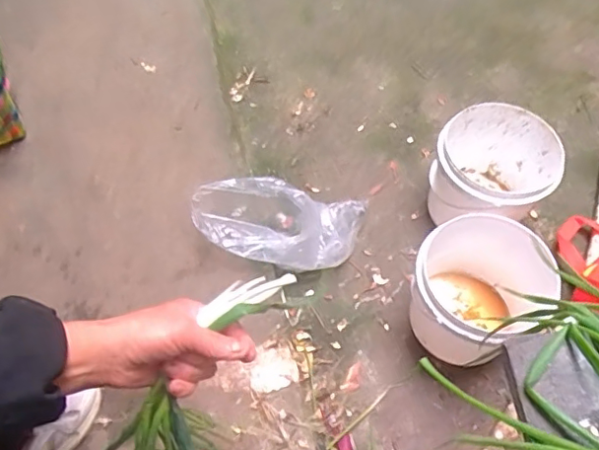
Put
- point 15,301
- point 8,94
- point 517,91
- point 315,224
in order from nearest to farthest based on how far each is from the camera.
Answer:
point 15,301, point 315,224, point 8,94, point 517,91

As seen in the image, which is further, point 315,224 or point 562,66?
point 562,66

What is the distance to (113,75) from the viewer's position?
1.27 metres

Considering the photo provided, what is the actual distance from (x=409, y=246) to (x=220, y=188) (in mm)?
381

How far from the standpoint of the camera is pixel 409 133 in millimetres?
1238

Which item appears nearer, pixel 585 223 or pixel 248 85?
pixel 585 223

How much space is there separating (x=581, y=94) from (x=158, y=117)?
36.84 inches

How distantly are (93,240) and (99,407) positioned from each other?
0.978 feet

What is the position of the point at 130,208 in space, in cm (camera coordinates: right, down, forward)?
(-32.5, -3.1, 105.6)

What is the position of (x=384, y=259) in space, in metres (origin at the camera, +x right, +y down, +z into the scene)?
(0.161, 0.065, 1.067)

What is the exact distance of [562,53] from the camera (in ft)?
4.33

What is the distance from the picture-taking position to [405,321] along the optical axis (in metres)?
1.00

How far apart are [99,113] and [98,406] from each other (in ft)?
1.93

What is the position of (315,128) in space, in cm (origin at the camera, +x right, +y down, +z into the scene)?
(3.5, -21.5, 125.0)

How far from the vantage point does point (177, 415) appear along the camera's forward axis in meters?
0.49

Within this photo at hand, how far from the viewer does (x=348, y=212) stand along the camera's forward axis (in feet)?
3.61

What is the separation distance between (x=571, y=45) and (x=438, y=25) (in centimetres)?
31.2

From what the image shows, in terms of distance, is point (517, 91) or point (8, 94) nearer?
point (8, 94)

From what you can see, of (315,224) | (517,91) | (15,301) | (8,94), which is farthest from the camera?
(517,91)

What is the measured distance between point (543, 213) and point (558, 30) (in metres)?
0.52

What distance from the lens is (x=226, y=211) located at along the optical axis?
3.311 ft

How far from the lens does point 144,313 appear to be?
0.45 m

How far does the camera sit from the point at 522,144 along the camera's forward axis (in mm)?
1059
